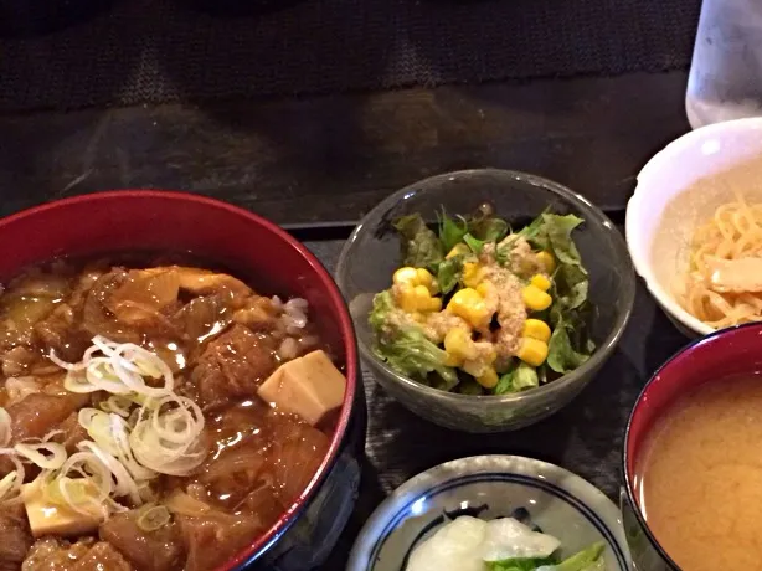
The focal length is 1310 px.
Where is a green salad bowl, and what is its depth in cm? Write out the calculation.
Position in the image: (519, 210)
Edges: (338, 272), (631, 304)
Span in the image = √((631 - 338)² + (304 - 272)²) = 295 px
Real span ≈ 10.1 cm
Distance = focal length · real span / span in the image = 1310 · 10.1 / 295 = 44.9 cm
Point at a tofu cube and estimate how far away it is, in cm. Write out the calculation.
Position in the image: (305, 386)
Edges: (258, 391), (346, 382)
Span in the image = √((346 - 258)² + (391 - 382)²) = 88 px
Real span ≈ 2.6 cm
Distance = focal length · real span / span in the image = 1310 · 2.6 / 88 = 38.7 cm
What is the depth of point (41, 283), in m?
0.425
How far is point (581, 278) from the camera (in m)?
0.444
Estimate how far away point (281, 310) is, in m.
0.415
